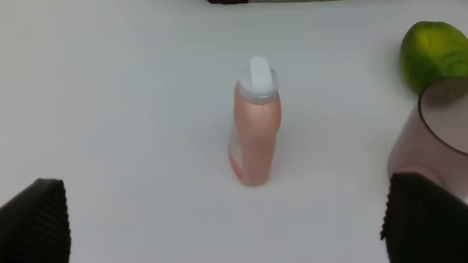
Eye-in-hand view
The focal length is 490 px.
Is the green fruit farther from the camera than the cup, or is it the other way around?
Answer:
The green fruit lies farther out.
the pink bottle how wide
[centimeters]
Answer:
Maybe 3.3cm.
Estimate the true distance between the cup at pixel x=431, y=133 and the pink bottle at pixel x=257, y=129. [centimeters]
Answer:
I get 11.5cm.
